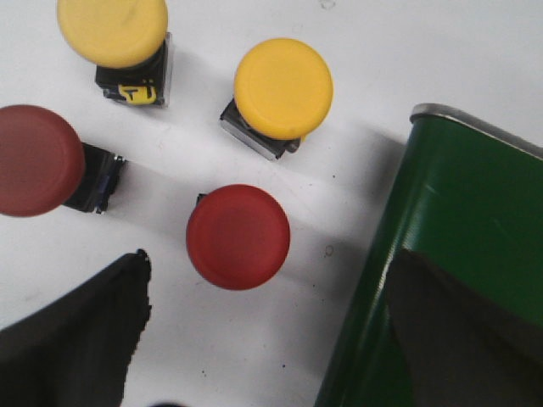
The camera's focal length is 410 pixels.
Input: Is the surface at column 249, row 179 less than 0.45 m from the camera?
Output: Yes
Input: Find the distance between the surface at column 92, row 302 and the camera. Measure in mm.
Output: It's roughly 92 mm from the lens.
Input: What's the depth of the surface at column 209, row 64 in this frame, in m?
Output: It's 0.228 m away.
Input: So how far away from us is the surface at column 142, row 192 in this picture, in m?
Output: 0.219 m.
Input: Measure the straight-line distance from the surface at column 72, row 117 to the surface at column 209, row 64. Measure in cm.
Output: Roughly 7.6 cm in a straight line.
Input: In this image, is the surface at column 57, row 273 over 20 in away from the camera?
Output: No
